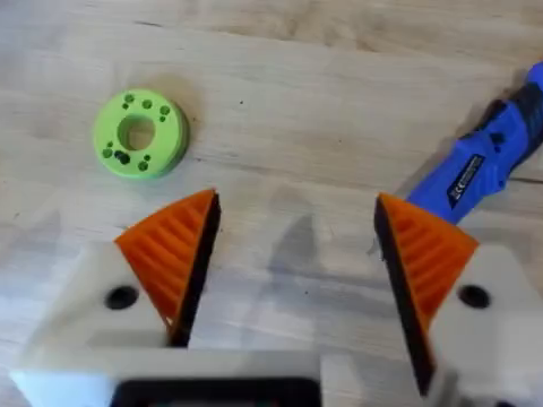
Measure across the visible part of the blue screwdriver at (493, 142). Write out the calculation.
Real size ~ 4.6 cm
Endpoints: (476, 127), (517, 164)
Size in pixels = sqrt((517 - 476)**2 + (164 - 127)**2) = 55 px
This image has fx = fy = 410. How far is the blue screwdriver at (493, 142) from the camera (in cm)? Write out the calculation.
Distance = focal length * real size / size in pixels = 410 * 4.6 / 55 = 34.3 cm
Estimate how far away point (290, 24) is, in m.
0.42
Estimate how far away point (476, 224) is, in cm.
37.8
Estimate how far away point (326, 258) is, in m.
0.39
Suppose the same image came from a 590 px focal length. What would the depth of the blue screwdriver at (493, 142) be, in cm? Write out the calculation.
Distance = focal length * real size / size in pixels = 590 * 4.6 / 55 = 49.3 cm
